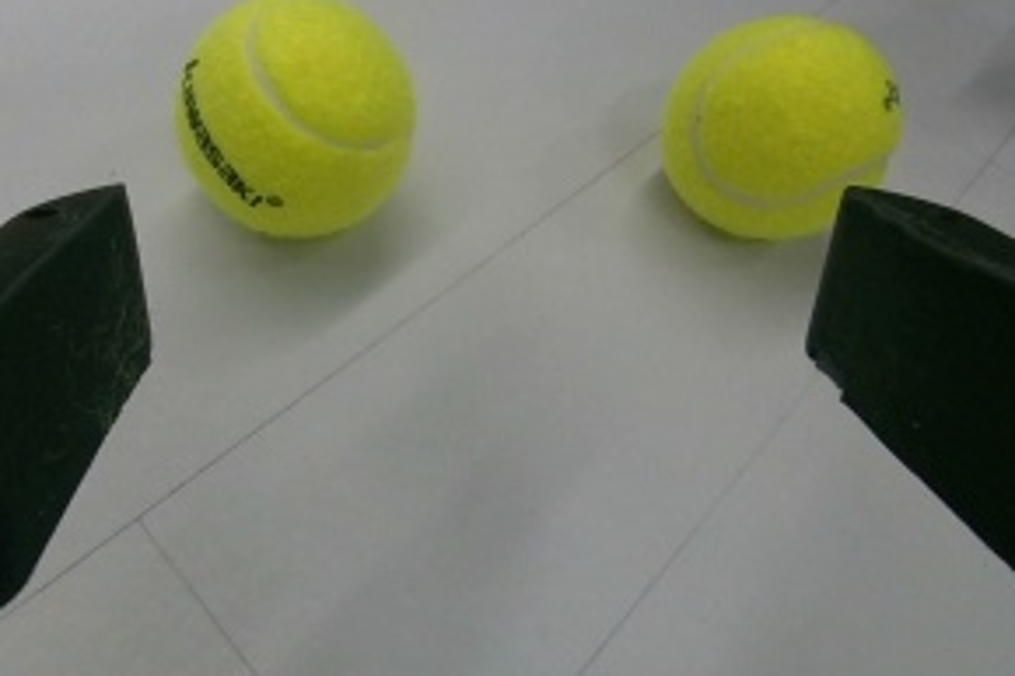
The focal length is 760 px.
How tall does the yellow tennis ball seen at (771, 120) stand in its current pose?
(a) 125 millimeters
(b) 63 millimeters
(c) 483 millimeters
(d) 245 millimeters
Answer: (b) 63 millimeters
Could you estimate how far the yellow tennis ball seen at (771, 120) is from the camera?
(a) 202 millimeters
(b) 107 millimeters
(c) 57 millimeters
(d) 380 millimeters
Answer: (a) 202 millimeters
